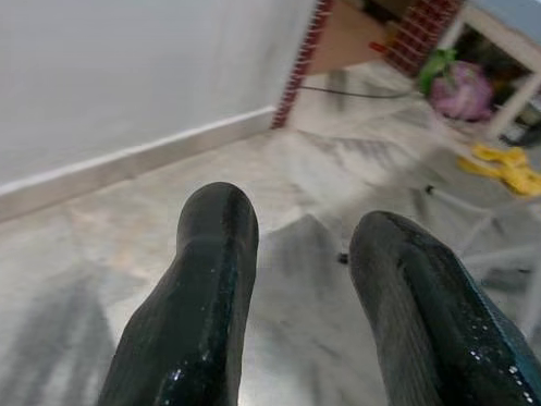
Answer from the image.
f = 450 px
### From the camera's viewpoint, is the spot at [132, 195] closer in than the spot at [412, 280]? Reply YES or NO.
NO

### Which one is farther, camera-wise: the spot at [422, 236] or the spot at [83, 144]?
the spot at [83, 144]

### Of the two, the spot at [296, 41] and the spot at [368, 308], which is closest to the camera?
the spot at [368, 308]

### Check: the spot at [121, 167] nearer than 50 centimetres to camera? Reply YES or NO.
NO

